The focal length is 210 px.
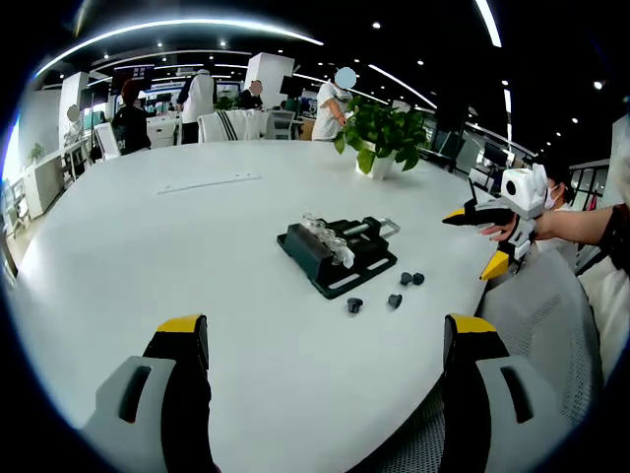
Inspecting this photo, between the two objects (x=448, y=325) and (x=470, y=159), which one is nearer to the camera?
(x=448, y=325)

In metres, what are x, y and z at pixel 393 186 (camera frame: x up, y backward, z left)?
(0.159, -0.725, -0.259)

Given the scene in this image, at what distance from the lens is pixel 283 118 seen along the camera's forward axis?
8.977ft

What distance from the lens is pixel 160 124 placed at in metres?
1.605

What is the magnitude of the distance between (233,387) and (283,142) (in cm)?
115.8

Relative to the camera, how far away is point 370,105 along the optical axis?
64.7cm

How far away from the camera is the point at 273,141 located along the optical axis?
1.096 meters

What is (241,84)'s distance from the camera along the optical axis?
4407 mm

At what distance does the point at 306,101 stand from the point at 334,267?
5905 mm

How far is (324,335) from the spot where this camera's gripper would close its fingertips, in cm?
10.1

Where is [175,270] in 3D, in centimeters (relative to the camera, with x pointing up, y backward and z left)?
(-5.4, -22.6, 19.5)

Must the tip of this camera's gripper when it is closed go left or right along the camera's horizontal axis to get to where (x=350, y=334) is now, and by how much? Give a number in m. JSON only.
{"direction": "right", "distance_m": 0.028}

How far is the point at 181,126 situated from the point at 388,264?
243.3cm

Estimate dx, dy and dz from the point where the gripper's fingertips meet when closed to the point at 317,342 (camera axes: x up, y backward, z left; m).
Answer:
(-0.056, -0.077, 0.008)

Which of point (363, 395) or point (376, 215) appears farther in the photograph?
point (376, 215)

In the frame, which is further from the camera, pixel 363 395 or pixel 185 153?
pixel 185 153

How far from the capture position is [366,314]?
0.234 m

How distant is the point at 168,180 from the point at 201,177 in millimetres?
99

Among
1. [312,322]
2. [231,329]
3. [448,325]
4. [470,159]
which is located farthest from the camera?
[470,159]

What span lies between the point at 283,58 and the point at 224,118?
4.537 meters

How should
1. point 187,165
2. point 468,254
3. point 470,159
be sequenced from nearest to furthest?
point 468,254, point 187,165, point 470,159

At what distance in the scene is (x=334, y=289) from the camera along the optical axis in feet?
0.840

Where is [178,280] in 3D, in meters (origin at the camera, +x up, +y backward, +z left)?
(-0.063, -0.214, 0.181)

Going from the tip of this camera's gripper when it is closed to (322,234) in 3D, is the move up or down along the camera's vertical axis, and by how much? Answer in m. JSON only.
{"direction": "up", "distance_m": 0.054}

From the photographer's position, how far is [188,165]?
572 mm

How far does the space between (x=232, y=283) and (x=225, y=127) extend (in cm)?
103.4

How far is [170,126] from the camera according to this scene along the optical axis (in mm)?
1695
